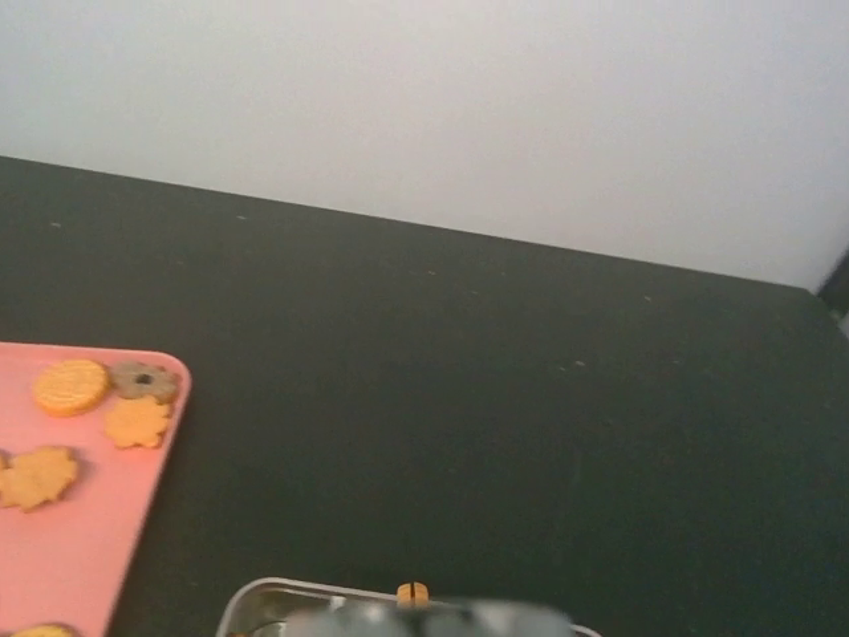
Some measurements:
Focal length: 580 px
Is there more horizontal room between the pink tray located at (45, 556) and the right edge of the photo than between it and the left edge?
yes
Splitting the image down the middle, would the left piece hold more or less of the orange cookie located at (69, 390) than the right piece?
more
To group a napkin with the orange cookie, which side of the photo, left or right, should it be placed on?
left
Is the pink tray located at (45, 556) most distant from the right or left edge of the photo?
right
